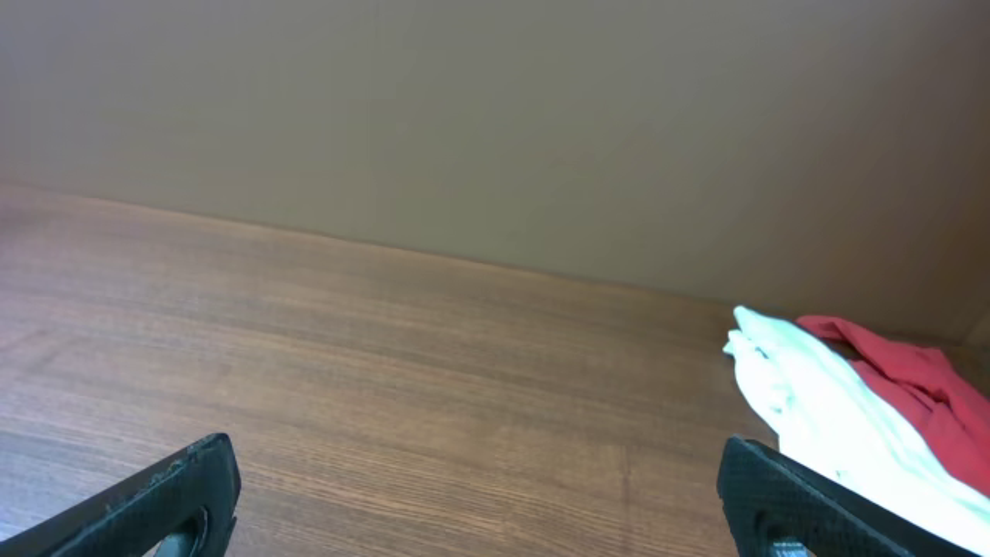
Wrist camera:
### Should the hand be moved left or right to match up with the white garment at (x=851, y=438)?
Right.

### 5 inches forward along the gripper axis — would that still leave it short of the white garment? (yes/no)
Yes.

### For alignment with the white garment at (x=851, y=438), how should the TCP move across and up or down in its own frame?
Right: 10.5 inches / down: 7.5 inches.

